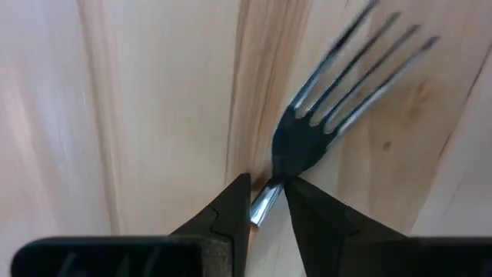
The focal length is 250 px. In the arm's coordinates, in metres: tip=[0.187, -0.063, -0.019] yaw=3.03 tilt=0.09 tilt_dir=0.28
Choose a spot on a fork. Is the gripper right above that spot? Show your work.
Fork: pixel (303, 141)
Where the gripper would land: (271, 184)
Offset right in the image ≈ 0.012 m
Offset up in the image ≈ 0.022 m
Image right, in the arm's axes = (cos(yaw), sin(yaw)) = (cos(3.03), sin(3.03)) = (-0.994, 0.111)
Image up, in the arm's axes = (-sin(yaw), cos(yaw)) = (-0.111, -0.994)
Move = offset right × image right + offset up × image up = 0.012 × (-0.994, 0.111) + 0.022 × (-0.111, -0.994) = (-0.014, -0.021) m
Goal = tip + move = (0.187, -0.063) + (-0.014, -0.021) = (0.173, -0.084) m
Distance to move = √((-0.014)² + (-0.021)²) = 0.025 m
Lined up (within 0.02 m)? 0.025 ≥ 0.02, so no
